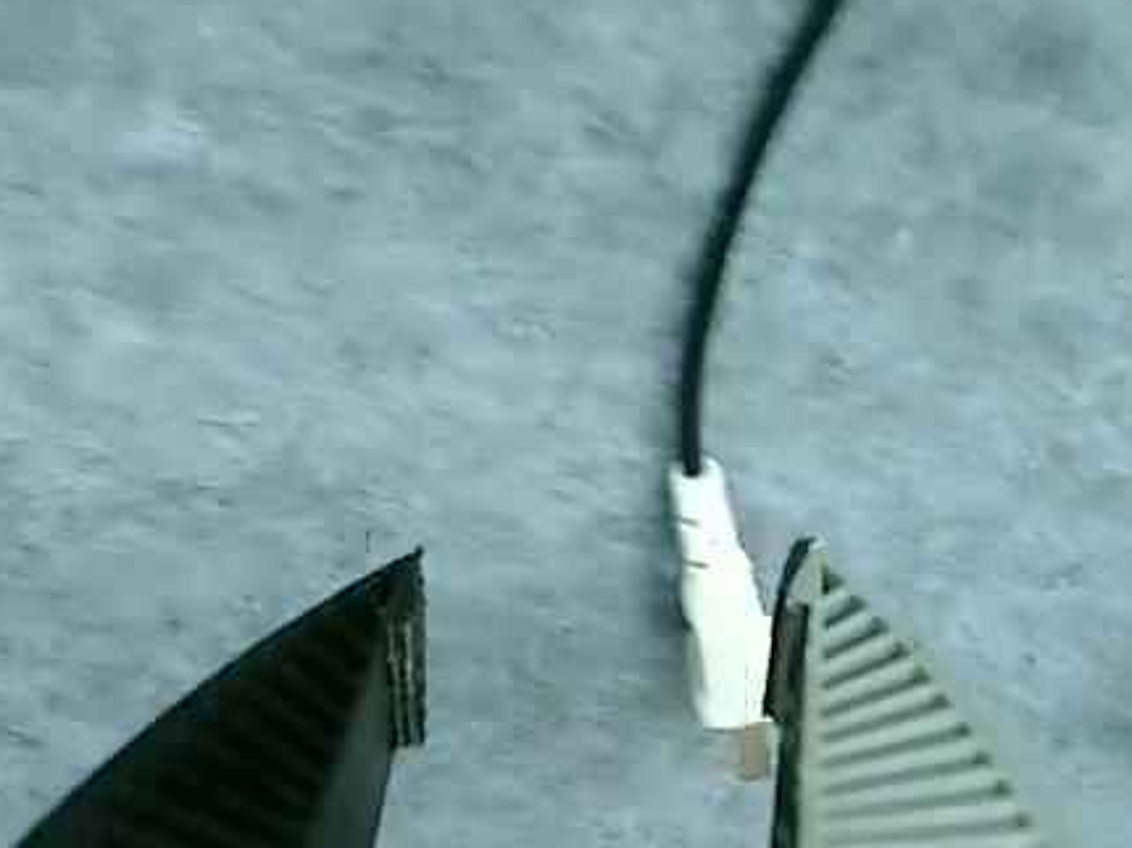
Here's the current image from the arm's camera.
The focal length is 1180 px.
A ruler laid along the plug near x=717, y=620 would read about 4 centimeters.
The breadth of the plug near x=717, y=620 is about 1 centimeter.
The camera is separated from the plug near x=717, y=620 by 18 centimeters.
